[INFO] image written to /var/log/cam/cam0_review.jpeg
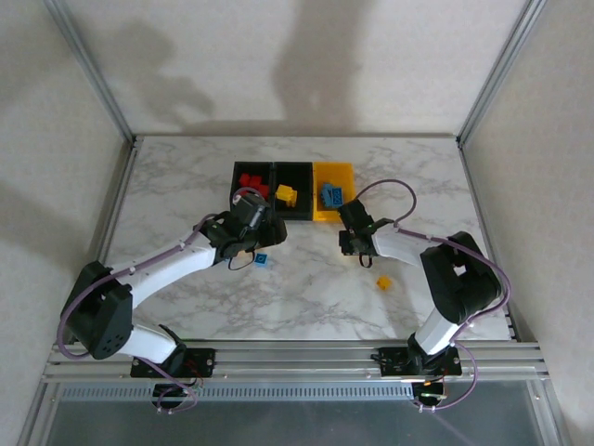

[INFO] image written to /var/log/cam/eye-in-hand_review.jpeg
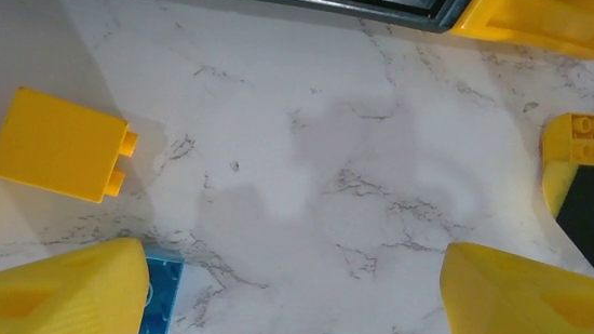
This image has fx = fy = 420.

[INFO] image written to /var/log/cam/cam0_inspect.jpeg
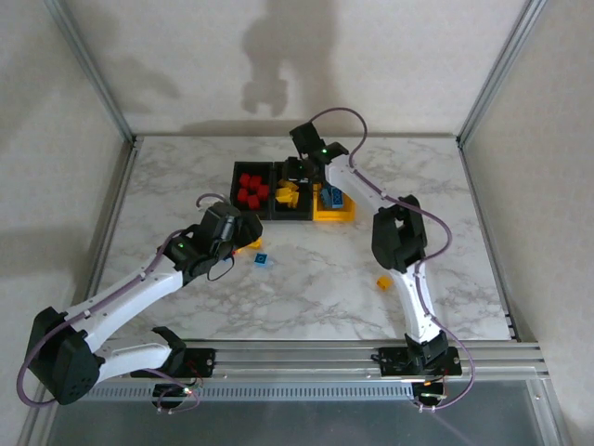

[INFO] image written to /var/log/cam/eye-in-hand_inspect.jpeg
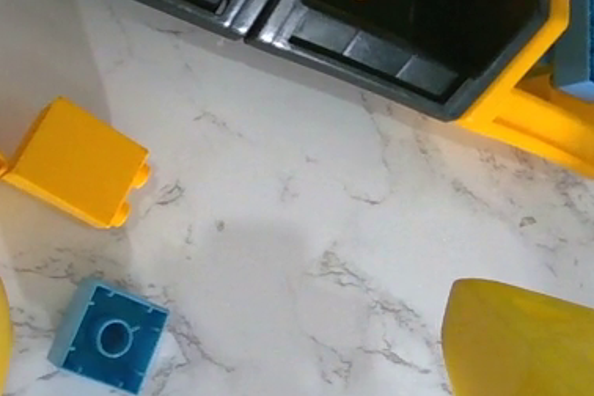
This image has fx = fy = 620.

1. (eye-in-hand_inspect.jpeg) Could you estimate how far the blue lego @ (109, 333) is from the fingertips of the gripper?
5.5 inches
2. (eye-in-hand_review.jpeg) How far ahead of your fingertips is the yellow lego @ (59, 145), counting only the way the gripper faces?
2.2 inches
